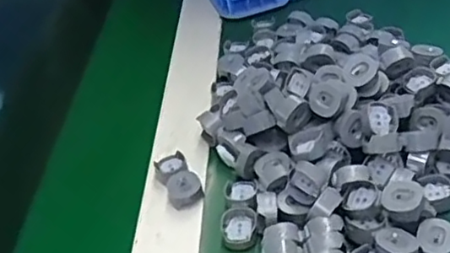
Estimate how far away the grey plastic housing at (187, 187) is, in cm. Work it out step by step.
Endpoints: (179, 171), (189, 207)
Actual size ≈ 2.9 cm
Size in the image = √((189 - 179)² + (207 - 171)²) = 37 px
Focal length ≈ 600 px
Distance from the camera = focal length × actual size / size in the image = 600 × 2.9 / 37 = 47.0 cm
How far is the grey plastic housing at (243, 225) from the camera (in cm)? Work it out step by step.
Endpoints: (240, 205), (240, 251)
Actual size ≈ 3.3 cm
Size in the image = 251 - 205 = 46 px
Distance from the camera = focal length × actual size / size in the image = 600 × 3.3 / 46 = 43.0 cm
